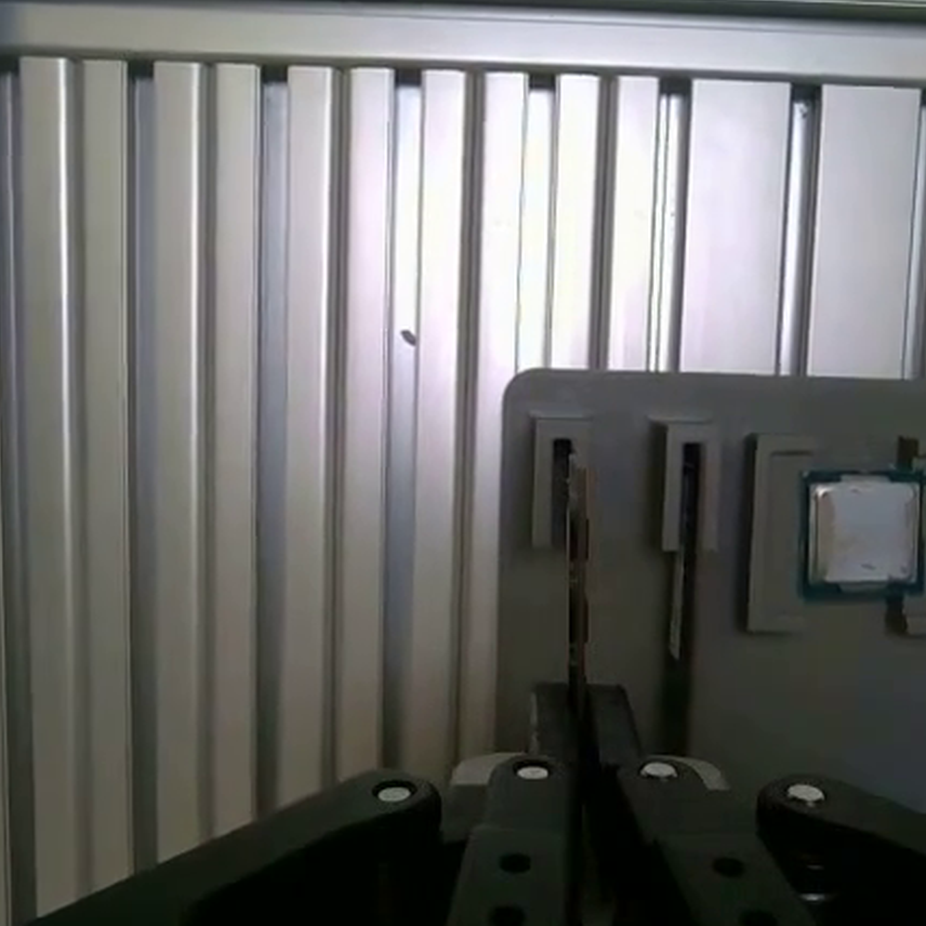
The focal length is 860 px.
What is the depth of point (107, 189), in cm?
25.5
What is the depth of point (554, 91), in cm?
25.3
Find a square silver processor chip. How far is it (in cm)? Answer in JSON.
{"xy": [866, 516], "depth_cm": 24.5}
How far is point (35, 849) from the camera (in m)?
0.27
